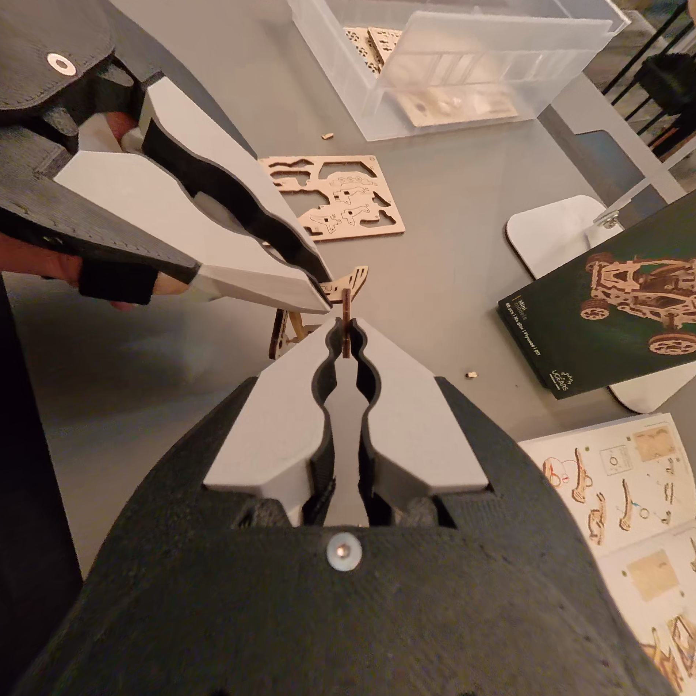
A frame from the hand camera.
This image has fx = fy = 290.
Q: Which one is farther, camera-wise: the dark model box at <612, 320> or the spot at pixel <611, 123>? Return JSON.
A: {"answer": "spot at pixel <611, 123>"}
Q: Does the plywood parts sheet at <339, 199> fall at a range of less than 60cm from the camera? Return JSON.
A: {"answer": true}
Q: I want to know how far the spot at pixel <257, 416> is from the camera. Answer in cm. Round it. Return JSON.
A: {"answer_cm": 8}
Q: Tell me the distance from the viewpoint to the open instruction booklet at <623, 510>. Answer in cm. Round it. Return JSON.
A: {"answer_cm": 22}
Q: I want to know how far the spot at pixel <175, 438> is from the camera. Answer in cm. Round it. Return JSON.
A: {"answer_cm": 18}
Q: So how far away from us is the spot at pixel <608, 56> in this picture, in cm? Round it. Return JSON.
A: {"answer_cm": 221}
